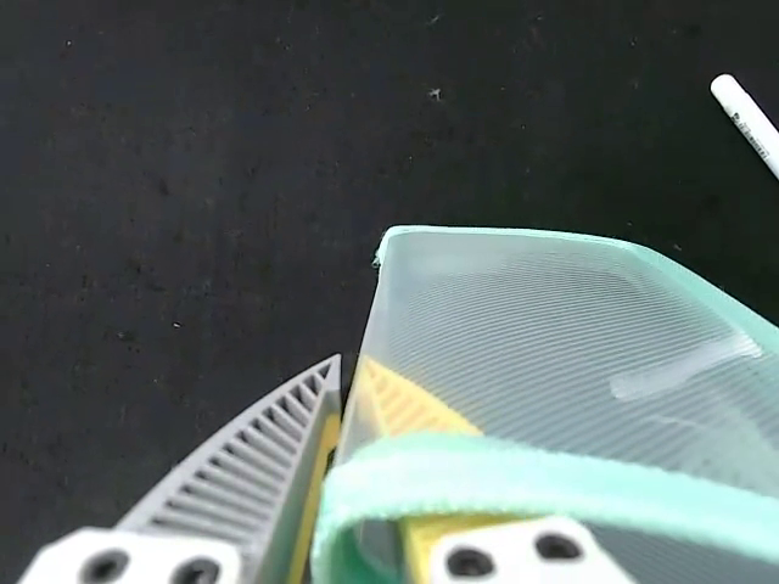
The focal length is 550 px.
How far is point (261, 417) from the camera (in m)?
0.10
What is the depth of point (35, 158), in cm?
23.9
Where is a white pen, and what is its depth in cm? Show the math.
Location: (737, 102)
Endpoints: (741, 132), (764, 114)
Apparent size = sqrt((764 - 741)^2 + (132 - 114)^2) = 29 px
Actual size ≈ 1.2 cm
Distance = focal length * actual size / apparent size = 550 * 1.2 / 29 = 22.8 cm
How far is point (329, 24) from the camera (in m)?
0.23
